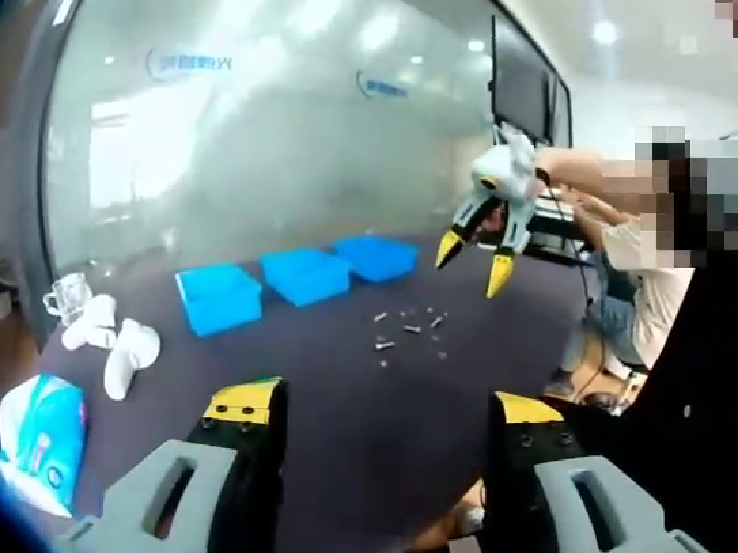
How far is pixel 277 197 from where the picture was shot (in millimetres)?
733

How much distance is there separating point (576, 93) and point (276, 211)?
13.662ft

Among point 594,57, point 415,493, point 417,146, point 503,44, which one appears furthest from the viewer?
point 594,57

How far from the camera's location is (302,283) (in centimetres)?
44.7

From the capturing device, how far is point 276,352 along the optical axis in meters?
0.330

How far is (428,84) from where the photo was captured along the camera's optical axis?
958mm

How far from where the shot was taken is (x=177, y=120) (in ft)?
1.601

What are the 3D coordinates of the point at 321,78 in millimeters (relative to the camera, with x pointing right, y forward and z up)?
(-150, 687, 573)

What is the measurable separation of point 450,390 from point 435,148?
1.057 metres

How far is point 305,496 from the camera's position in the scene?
6.16 inches

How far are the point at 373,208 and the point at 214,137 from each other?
56.8 centimetres

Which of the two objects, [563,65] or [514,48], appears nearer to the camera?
[514,48]

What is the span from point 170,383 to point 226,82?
0.668 meters

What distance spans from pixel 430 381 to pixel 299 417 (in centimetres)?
13.7

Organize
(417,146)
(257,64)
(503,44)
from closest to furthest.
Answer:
(257,64) < (503,44) < (417,146)

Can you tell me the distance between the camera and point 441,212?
1.216 meters

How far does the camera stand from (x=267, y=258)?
21.16 inches

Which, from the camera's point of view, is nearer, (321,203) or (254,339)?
(254,339)

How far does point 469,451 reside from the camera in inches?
7.55

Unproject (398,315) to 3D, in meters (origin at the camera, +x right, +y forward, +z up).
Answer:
(0.044, 0.426, -0.059)

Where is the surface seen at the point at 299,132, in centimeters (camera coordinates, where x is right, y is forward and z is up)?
(-19.8, 71.1, 39.4)

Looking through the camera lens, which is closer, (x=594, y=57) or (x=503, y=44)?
(x=503, y=44)

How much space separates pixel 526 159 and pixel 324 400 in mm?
336
